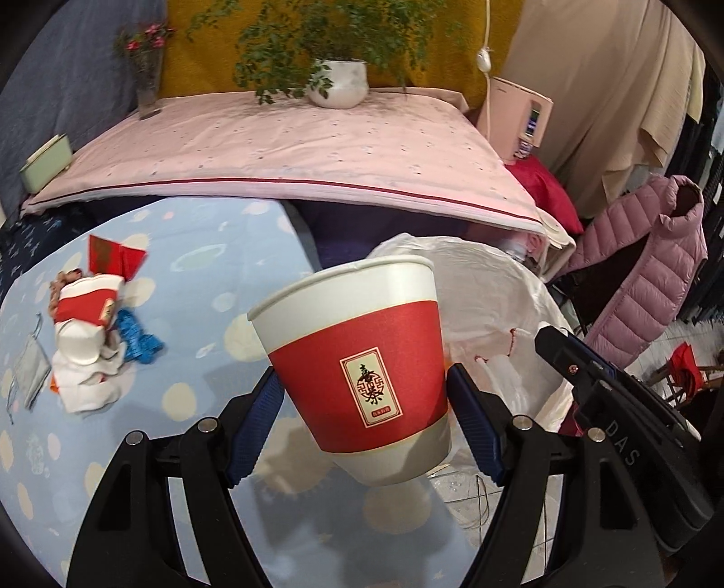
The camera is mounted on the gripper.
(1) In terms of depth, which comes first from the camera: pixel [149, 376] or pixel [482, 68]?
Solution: Pretty sure it's pixel [149, 376].
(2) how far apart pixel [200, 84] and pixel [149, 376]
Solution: Looks like 1136 millimetres.
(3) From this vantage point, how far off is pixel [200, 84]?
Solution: Depth: 720 millimetres.
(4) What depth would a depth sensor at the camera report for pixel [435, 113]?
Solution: Pixel [435, 113] sits about 667 millimetres away.
